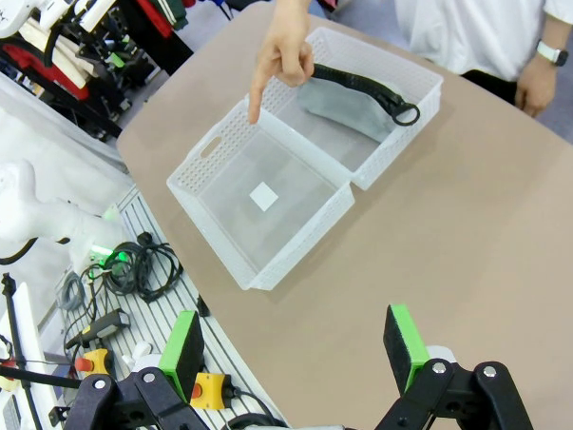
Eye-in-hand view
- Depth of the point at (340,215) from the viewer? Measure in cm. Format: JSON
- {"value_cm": 51.6}
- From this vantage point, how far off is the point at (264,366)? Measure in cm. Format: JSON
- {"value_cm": 48.5}
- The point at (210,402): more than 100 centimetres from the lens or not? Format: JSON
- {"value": false}
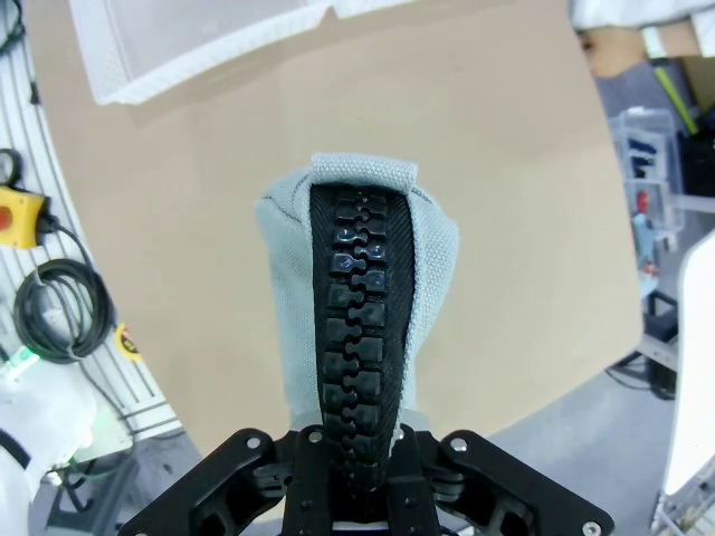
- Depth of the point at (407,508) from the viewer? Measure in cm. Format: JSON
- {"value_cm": 7.6}
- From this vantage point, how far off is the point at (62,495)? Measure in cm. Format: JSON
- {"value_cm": 101.2}
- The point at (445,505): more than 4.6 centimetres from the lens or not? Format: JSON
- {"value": true}
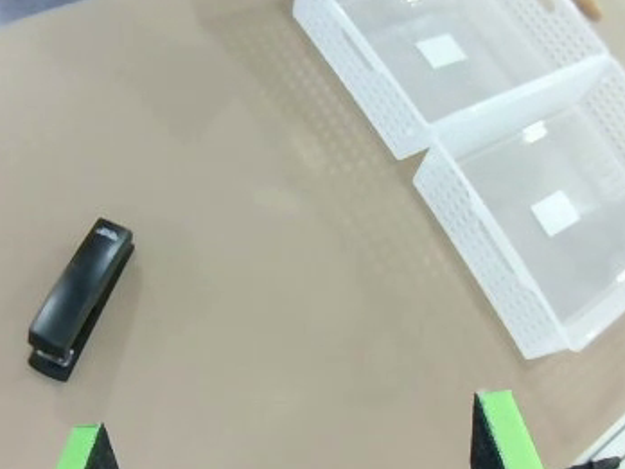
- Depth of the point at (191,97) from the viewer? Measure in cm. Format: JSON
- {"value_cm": 56.9}
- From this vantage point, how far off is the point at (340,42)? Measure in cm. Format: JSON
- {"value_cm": 58.5}
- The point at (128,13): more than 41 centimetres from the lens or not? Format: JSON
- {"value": true}
